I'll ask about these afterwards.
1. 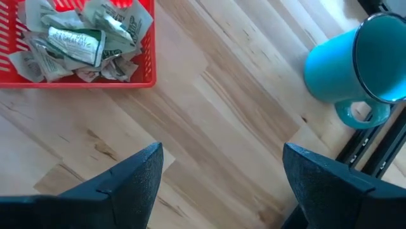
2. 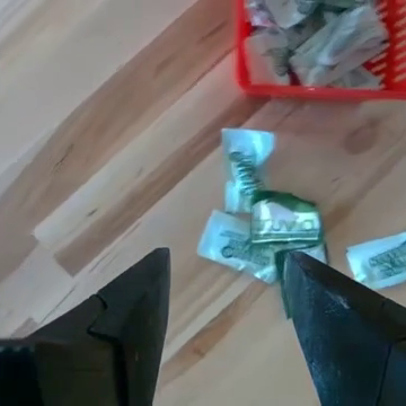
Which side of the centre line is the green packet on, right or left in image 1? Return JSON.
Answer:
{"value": "left"}
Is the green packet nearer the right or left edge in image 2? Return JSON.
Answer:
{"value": "right"}
